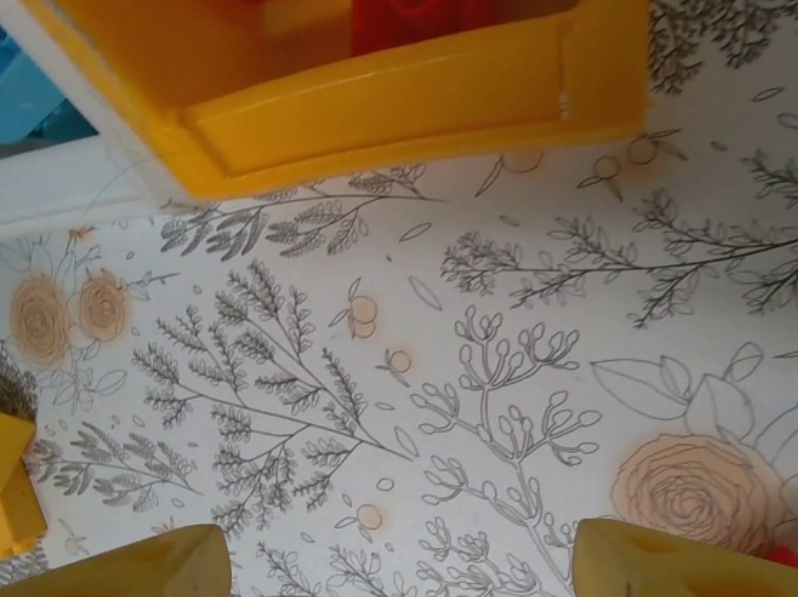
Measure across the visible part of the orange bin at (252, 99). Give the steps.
Physical size: about 12.2 cm
Edges: (103, 96), (645, 96)
Apparent size = 645 - 103 = 542 px
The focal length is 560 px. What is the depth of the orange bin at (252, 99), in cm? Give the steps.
Depth = focal length * physical size / apparent size = 560 * 12.2 / 542 = 12.6 cm
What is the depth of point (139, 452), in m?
0.229
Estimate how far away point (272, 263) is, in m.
0.191
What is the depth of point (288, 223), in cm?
18.6
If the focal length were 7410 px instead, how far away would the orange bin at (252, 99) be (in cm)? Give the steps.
Depth = focal length * physical size / apparent size = 7410 * 12.2 / 542 = 166.8 cm
